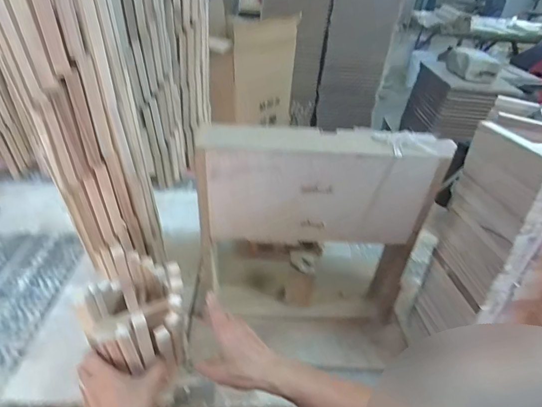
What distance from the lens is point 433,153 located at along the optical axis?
52.0 centimetres

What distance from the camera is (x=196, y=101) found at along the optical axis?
1.06 meters

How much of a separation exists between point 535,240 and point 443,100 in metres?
1.63

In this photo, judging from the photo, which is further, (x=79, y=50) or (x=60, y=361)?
(x=60, y=361)

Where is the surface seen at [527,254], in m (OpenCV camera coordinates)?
(0.390, 0.077, 0.522)

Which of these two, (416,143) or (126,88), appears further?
(126,88)

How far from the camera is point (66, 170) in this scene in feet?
1.78

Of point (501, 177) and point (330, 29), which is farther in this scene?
point (330, 29)

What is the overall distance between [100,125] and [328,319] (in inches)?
21.94

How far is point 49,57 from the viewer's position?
1.412 ft

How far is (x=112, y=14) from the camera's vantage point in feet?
2.44

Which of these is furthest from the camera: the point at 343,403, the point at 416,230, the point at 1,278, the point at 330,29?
the point at 330,29

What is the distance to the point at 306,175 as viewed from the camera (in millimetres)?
527

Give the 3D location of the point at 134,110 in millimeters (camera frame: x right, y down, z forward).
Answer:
(-360, -245, 892)

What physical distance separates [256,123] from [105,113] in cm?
101.0

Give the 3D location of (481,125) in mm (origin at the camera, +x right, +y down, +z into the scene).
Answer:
(319, -118, 520)

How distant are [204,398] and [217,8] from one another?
5.131 ft

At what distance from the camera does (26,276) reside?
2.615ft

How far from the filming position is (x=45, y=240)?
88.8 cm

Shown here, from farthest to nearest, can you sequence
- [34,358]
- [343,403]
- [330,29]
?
[330,29] > [34,358] > [343,403]

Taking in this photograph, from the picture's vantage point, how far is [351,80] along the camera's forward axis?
220.5 cm

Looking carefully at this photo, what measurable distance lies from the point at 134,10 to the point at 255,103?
71.1cm

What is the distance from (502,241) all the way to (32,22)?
0.68 m
